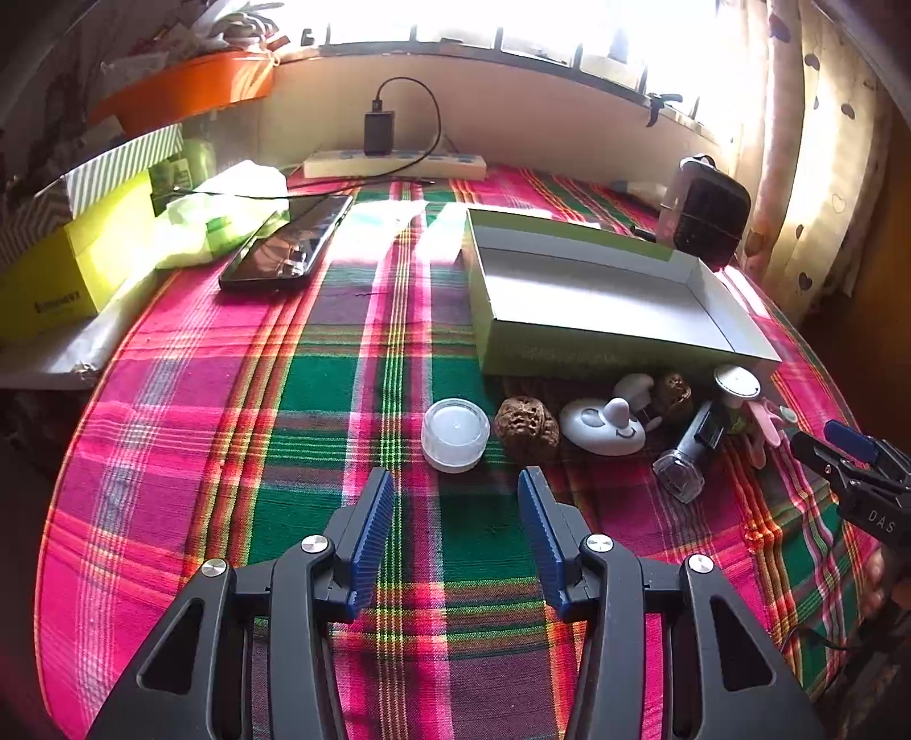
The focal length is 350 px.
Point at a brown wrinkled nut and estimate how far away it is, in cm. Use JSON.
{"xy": [525, 427], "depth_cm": 13.6}
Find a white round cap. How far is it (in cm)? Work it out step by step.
Pixel: (456, 436)
Endpoints: (449, 473), (460, 398)
Size in pixels = sqrt((460 - 449)**2 + (473 - 398)**2) = 76 px
Actual size ~ 3.1 cm
Depth = focal length * actual size / size in pixels = 350 * 3.1 / 76 = 14.3 cm
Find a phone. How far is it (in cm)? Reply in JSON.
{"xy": [288, 245], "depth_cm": 25.2}
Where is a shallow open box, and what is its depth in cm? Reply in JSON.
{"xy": [570, 348], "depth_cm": 16.5}
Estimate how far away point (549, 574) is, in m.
0.075
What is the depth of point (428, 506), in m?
0.133
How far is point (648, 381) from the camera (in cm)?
16.2
